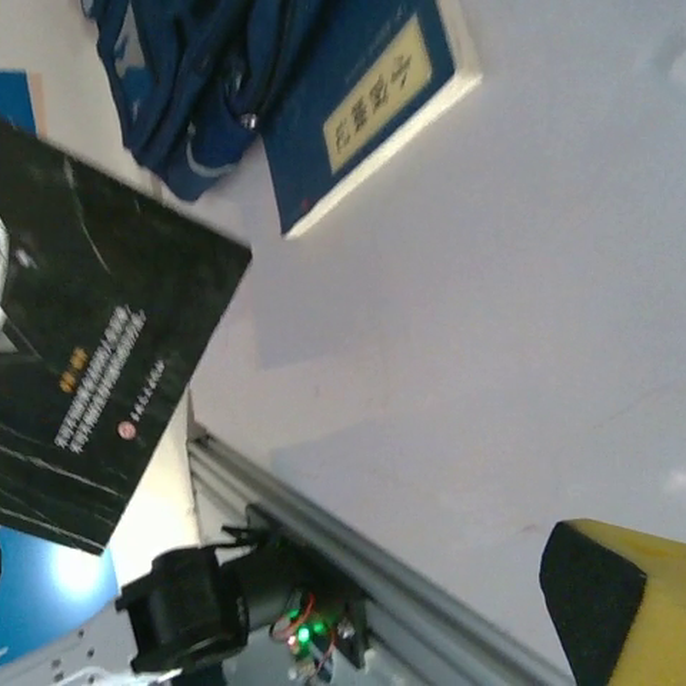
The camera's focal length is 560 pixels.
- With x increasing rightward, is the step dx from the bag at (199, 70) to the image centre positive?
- Yes
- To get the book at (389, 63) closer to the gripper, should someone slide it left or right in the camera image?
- Left
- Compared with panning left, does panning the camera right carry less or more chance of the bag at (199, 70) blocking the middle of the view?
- Less
